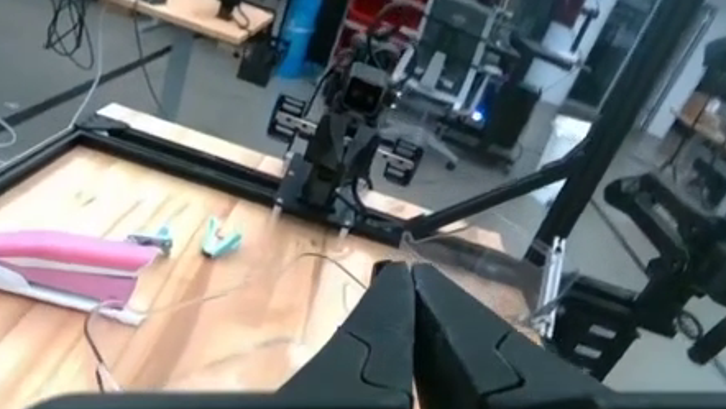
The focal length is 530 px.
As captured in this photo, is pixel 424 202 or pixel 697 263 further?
pixel 424 202

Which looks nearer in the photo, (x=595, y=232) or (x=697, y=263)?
(x=697, y=263)

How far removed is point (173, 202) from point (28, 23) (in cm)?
357.9

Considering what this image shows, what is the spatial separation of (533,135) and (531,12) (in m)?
0.980

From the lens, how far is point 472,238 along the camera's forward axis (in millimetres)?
904

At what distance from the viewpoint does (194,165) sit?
81.4 centimetres

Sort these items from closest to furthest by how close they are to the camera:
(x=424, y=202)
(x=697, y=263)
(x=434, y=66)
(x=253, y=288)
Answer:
(x=253, y=288)
(x=697, y=263)
(x=424, y=202)
(x=434, y=66)

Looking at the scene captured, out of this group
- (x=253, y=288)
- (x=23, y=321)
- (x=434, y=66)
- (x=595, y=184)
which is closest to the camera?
(x=23, y=321)

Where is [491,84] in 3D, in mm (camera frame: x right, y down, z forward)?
(973, -905, 3999)

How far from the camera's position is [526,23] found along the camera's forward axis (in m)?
3.980

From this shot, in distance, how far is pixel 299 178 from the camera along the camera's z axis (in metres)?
0.879

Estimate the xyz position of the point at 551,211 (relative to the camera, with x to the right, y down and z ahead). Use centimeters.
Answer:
(28.8, 1.0, 81.4)

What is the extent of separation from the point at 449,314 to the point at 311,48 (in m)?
4.728

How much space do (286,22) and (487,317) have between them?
4510 millimetres

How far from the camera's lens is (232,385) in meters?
0.504

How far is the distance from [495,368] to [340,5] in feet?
15.375

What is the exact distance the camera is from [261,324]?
59.0cm

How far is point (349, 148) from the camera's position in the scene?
23.59 inches

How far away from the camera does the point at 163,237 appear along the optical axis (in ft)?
2.038

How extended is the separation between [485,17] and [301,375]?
3748mm

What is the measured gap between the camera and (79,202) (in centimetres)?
66.3

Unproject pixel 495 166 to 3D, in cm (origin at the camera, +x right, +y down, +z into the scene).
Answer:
(106.1, -30.4, 426.8)

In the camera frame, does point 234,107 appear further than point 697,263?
Yes
